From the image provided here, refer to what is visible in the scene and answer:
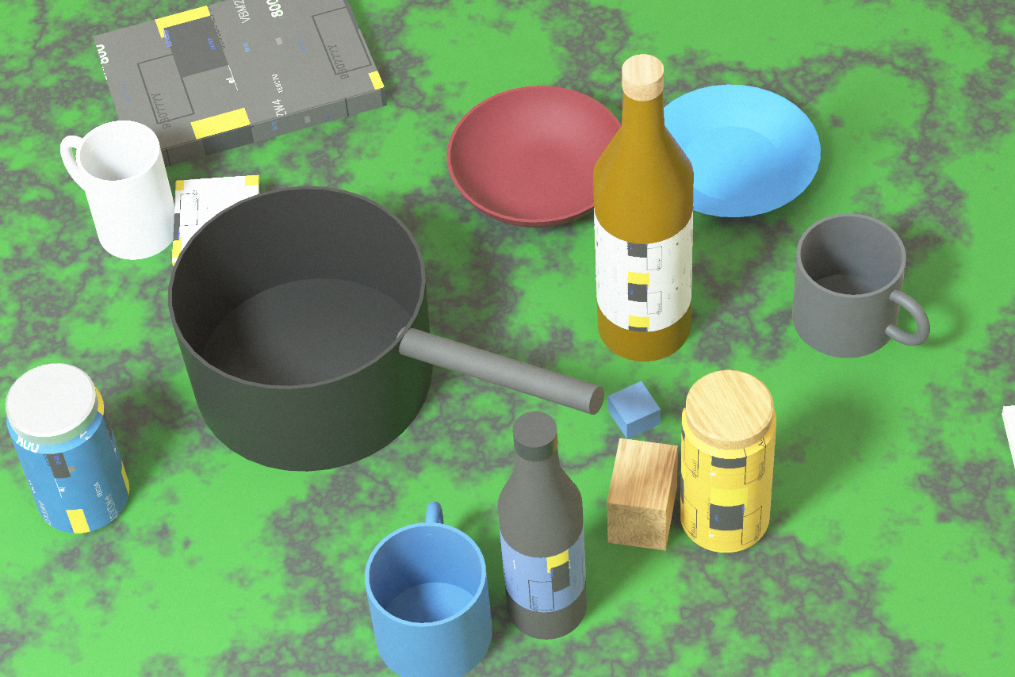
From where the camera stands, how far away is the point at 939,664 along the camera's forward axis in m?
1.75

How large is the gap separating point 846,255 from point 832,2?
319 millimetres

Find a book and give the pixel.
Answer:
[239, 73]

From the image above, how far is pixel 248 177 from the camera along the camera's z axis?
203.1cm

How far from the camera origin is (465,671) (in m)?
1.76

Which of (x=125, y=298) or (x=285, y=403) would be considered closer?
(x=285, y=403)

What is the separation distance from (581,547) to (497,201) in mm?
420

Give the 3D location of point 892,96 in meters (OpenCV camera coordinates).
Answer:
(0.336, -0.212, 2.090)

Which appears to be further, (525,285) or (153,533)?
(525,285)

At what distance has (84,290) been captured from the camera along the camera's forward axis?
2002 millimetres

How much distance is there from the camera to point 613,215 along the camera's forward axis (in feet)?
5.89

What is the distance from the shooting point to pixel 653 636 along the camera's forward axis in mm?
1776

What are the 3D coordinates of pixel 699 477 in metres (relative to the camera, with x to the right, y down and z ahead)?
(0.140, 0.101, 1.744)

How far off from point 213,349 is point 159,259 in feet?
0.37

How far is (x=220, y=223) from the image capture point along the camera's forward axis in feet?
6.23

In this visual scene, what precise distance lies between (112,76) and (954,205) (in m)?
0.74

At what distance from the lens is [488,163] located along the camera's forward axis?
2056 mm

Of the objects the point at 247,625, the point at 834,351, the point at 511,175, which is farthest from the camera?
the point at 511,175
